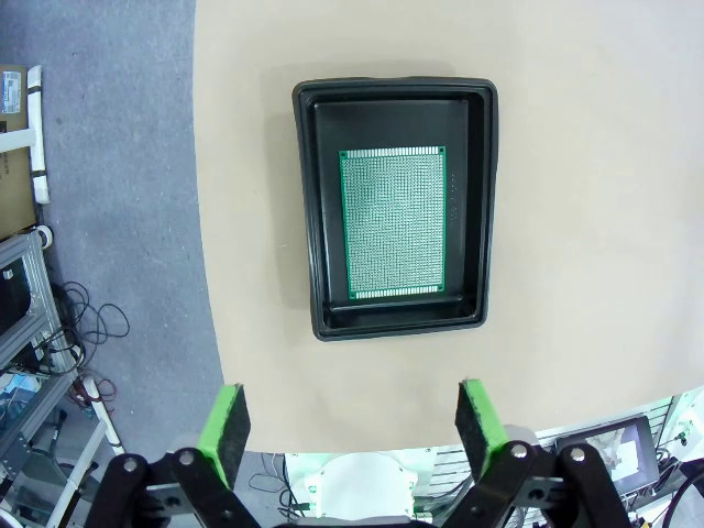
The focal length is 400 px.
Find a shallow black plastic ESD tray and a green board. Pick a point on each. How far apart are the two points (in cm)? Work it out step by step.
Shallow black plastic ESD tray: at (343, 114), depth ≈ 26.7 cm
Green board: at (392, 186), depth ≈ 29.0 cm
Gap across the image ≈ 6.0 cm
Depth gap = 29.0 − 26.7 = 2.3 cm
Total distance = √(gap across the image² + depth gap²) = √(6.0² + 2.3²) = 6.4 cm
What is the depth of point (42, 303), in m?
1.055
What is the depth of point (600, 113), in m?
0.275
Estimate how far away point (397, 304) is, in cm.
32.6
